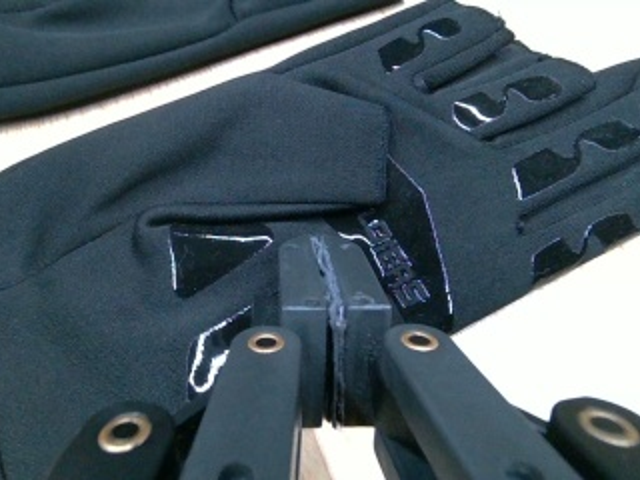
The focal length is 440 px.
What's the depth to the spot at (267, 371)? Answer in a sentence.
The z-distance from the camera to the spot at (267, 371) is 0.062 m.

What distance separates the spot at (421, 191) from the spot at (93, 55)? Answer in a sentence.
distance from the spot at (421, 191) to the spot at (93, 55) is roughly 0.147 m

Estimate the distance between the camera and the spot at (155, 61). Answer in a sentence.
The photo places the spot at (155, 61) at a depth of 0.179 m.

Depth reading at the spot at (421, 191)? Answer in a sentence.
The spot at (421, 191) sits 0.152 m from the camera.

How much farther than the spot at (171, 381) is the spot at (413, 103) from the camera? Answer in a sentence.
From the viewpoint, the spot at (413, 103) is farther than the spot at (171, 381) by approximately 0.054 m.

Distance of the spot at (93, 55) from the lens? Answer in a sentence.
In camera coordinates, the spot at (93, 55) has a depth of 0.176 m.

